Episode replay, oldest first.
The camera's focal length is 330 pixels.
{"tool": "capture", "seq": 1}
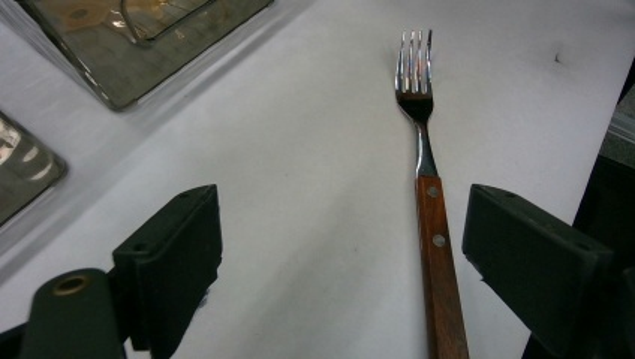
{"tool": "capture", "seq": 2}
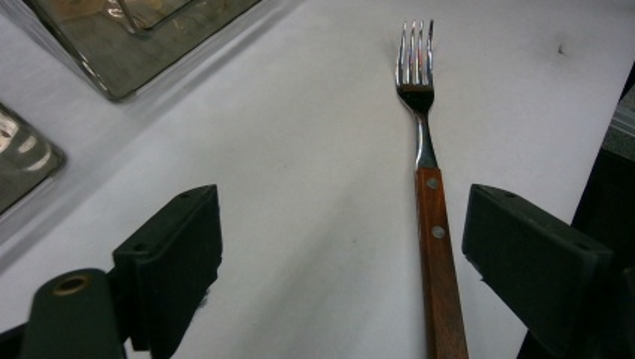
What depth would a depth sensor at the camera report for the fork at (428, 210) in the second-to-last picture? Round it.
Approx. 7 inches
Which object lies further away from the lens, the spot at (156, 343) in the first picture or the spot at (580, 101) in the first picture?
The spot at (580, 101) in the first picture
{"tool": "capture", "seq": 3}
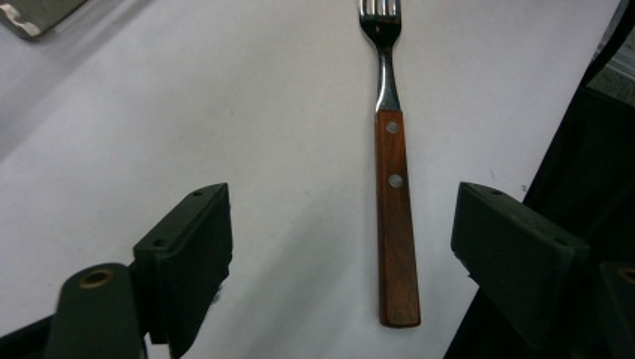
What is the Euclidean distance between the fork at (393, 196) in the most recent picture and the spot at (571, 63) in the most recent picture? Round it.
Approx. 5 inches
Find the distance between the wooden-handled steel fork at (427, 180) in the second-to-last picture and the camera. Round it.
Approx. 7 inches
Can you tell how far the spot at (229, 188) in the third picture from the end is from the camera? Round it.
Approx. 7 inches
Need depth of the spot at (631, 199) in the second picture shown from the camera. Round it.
Approx. 8 inches
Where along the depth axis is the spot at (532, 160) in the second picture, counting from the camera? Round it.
Approx. 7 inches
